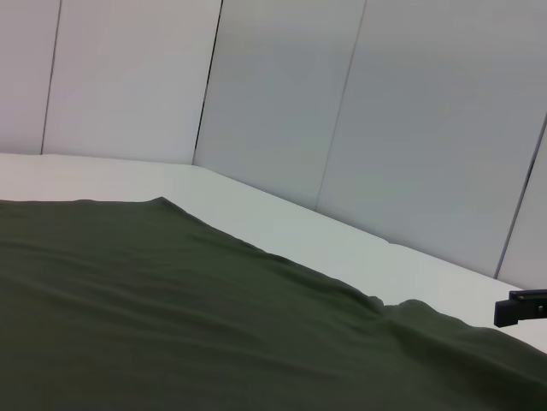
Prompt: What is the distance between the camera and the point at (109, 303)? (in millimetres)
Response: 450mm from the camera.

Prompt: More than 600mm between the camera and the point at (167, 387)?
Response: No

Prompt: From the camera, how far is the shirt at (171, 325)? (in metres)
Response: The camera is 0.431m from the shirt at (171, 325).

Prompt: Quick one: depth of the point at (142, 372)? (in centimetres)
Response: I'd estimate 35.6cm.

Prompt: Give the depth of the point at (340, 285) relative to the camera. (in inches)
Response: Maybe 23.7in.

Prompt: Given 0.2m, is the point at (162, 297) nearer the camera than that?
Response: No

